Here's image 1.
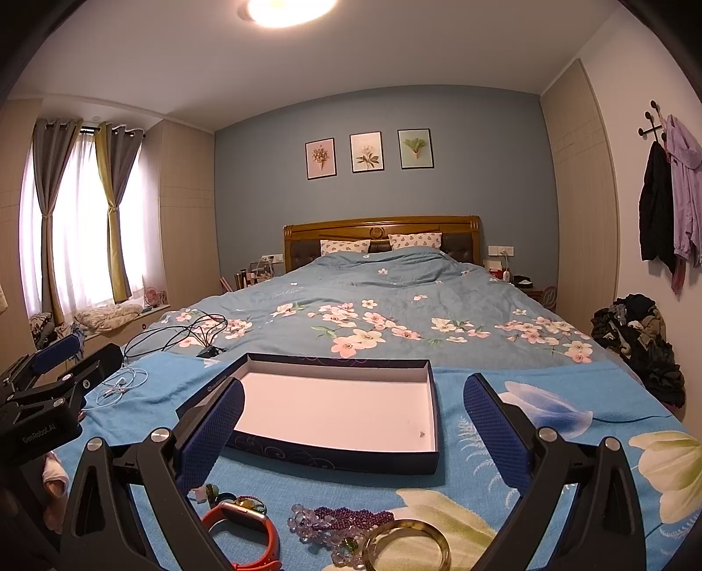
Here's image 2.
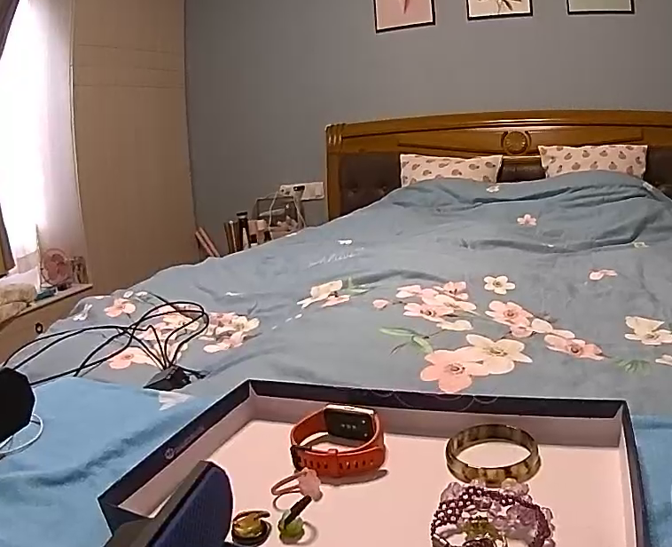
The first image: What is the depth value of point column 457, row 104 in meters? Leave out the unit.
1.87
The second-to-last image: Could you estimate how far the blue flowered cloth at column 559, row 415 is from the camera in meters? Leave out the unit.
0.24
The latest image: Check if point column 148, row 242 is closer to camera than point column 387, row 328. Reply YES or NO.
NO.
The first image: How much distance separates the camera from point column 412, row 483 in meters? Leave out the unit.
0.20
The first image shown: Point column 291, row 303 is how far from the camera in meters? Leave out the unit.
1.06
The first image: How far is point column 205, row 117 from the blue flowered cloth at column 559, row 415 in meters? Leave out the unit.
3.31
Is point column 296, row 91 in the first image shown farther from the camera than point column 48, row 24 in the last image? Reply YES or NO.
NO.
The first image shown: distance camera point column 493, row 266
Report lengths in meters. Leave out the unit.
2.18
